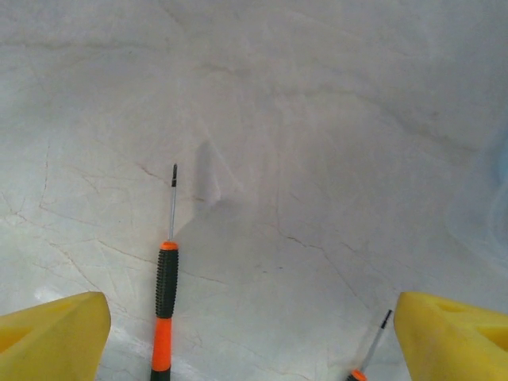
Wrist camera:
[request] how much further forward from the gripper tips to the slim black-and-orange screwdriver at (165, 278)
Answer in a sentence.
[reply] Along the tool axis, the slim black-and-orange screwdriver at (165, 278) sits beyond the tool tip by 0.080 metres.
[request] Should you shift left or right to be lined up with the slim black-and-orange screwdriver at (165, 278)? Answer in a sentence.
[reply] Relative to the end effector, the slim black-and-orange screwdriver at (165, 278) falls on the left.
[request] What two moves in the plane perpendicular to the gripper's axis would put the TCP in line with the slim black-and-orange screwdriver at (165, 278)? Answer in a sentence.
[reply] The sideways and vertical offset from the gripper's axis to the slim black-and-orange screwdriver at (165, 278) is 0.052 metres to the left and 0.059 metres down.
